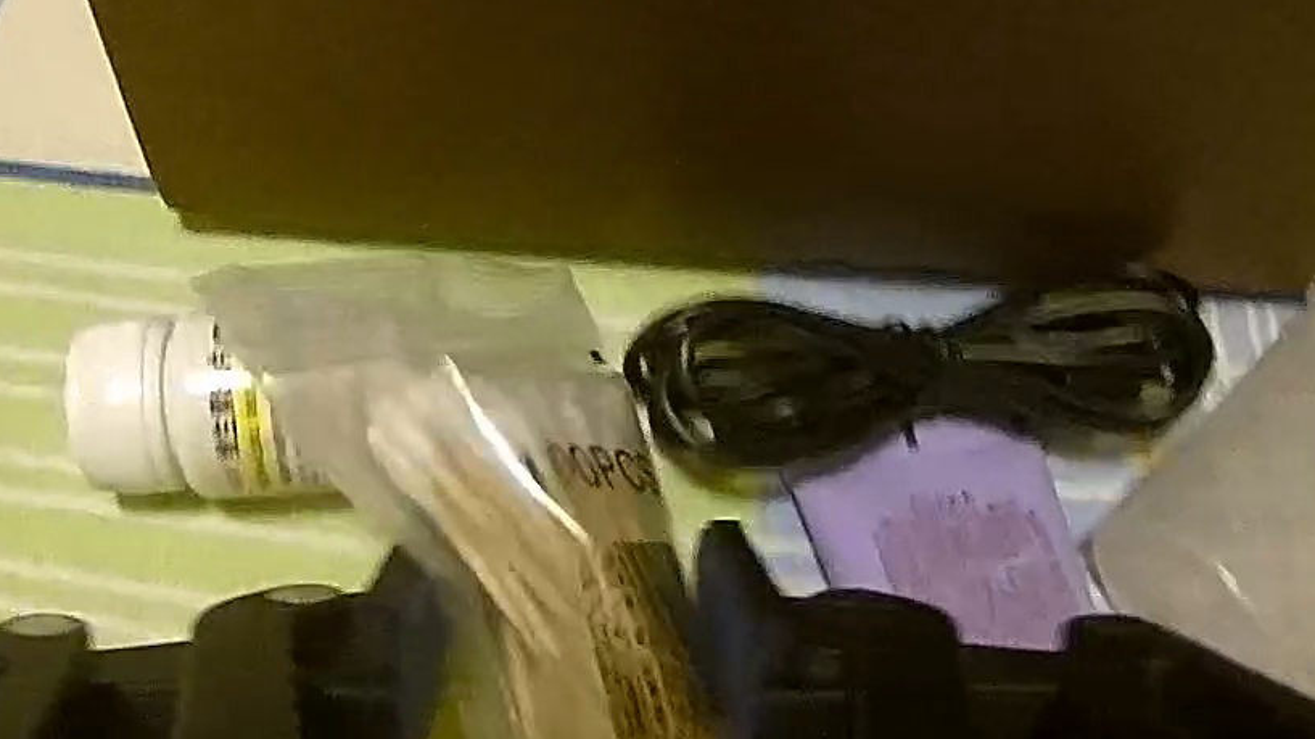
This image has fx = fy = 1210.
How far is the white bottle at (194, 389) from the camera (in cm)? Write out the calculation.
Actual size ≈ 2.5 cm
Endpoints: (190, 313), (200, 496)
Size in pixels = √((200 - 190)² + (496 - 313)²) = 183 px
Distance = focal length · actual size / size in pixels = 1210 · 2.5 / 183 = 16.5 cm
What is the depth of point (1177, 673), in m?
0.084
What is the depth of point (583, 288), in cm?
19.4
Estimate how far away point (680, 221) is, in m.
0.184
